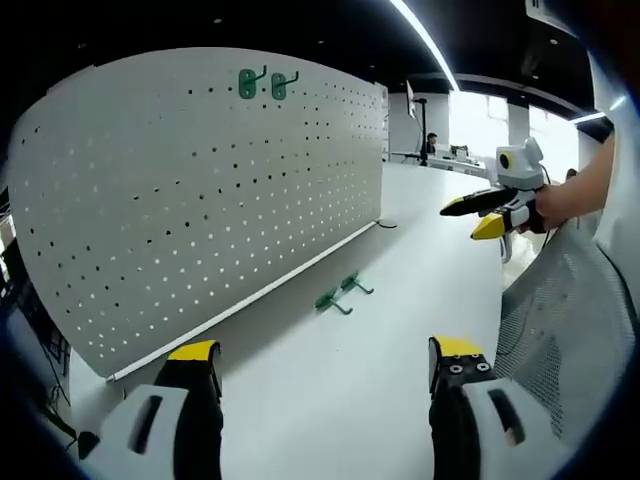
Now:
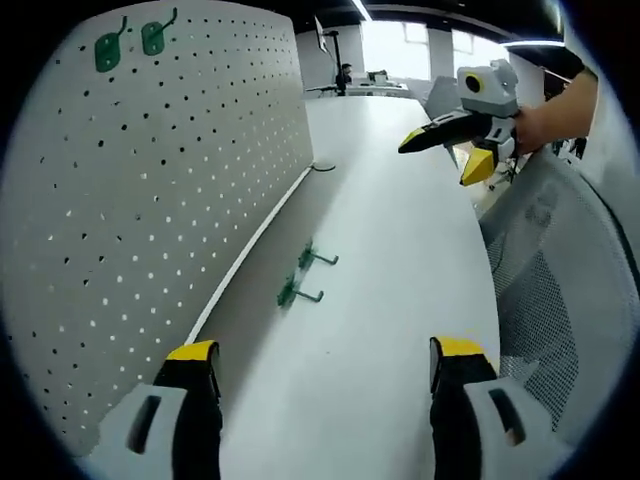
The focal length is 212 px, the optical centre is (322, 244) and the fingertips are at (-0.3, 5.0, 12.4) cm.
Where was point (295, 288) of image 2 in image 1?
[333, 300]
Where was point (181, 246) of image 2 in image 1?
[246, 245]
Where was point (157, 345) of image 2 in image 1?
[194, 306]
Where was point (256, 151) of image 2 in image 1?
[335, 194]
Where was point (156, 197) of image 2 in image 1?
[241, 204]
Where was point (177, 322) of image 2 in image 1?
[223, 295]
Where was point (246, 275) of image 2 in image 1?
[295, 283]
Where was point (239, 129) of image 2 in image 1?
[326, 174]
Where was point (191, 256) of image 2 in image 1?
[251, 256]
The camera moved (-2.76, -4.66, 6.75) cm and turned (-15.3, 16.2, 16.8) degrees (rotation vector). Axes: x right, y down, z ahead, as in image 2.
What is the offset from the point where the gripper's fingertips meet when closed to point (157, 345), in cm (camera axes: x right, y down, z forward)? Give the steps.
Match in image 1: (194, 306)
Lens distortion: too large to triangulate
Estimated depth ~ 15.6 cm
Right of the camera ~ -17.8 cm
Down from the camera ~ 10.9 cm
Offset = (right, down, depth) - fingertips = (-17.8, 10.9, 15.6) - (-0.3, 5.0, 12.4) = (-17.5, 5.9, 3.2) cm
Between the fingers? no
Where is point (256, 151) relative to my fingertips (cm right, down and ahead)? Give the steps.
Match in image 1: (335, 194)
Lens distortion: too large to triangulate
Estimated depth ~ 28.2 cm
Right of the camera ~ -9.8 cm
Down from the camera ~ -13.8 cm
Offset = (right, down, depth) - fingertips = (-9.8, -13.8, 28.2) - (-0.3, 5.0, 12.4) = (-9.5, -18.8, 15.8) cm
Between the fingers? no
